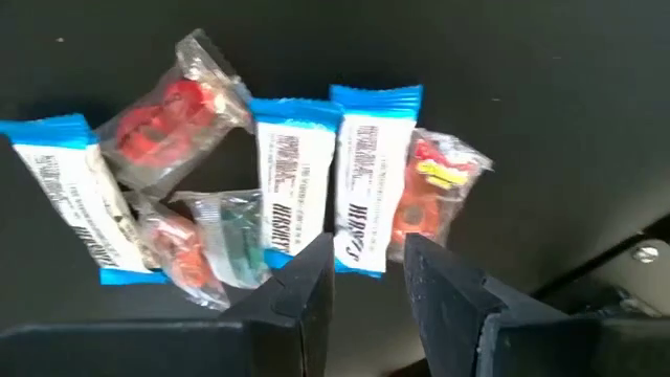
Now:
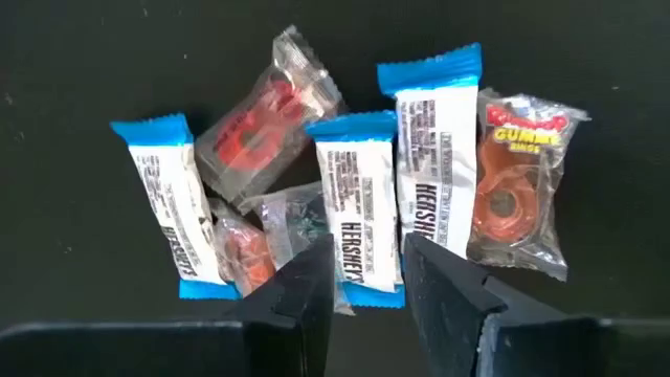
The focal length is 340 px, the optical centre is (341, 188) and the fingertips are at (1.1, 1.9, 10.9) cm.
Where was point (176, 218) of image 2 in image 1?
[88, 219]
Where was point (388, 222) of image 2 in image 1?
[320, 207]
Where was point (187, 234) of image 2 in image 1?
[103, 232]
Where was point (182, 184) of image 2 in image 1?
[90, 186]
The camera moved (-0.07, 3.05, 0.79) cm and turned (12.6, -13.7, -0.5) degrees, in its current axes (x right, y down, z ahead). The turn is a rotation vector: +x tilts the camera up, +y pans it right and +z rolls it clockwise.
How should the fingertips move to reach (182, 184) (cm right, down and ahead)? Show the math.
Match in image 1: (90, 186)
Lens distortion: small
Without the rotation = (90, 186) rotated by (-12.6, 13.7, 0.5) degrees = (195, 256)
Disparity in y = 256 − 184 = 72 px
Pixels from centre = 256 − 188 = 68 px
Depth = (focal length × move down − pixels from centre × move ahead) ÷ disparity = (340 × 3.05 − 68 × 0.79) ÷ 72 = (1037 − 53.72) ÷ 72 = 983.28 ÷ 72 = 13.7 cm
Right of the camera = (x − centre x) × depth ÷ focal length = (182 − 341) × 13.7 ÷ 340 = -6.4 cm
Down from the camera = (y − centre y) × depth ÷ focal length = (184 − 188) × 13.7 ÷ 340 = -0.2 cm
From the fingertips = (right, down, depth) − fingertips = (-6.4, -0.2, 13.7) − (1.1, 1.9, 10.9) = (-7.5, -2.1, 2.8) cm
Between the fingers? no
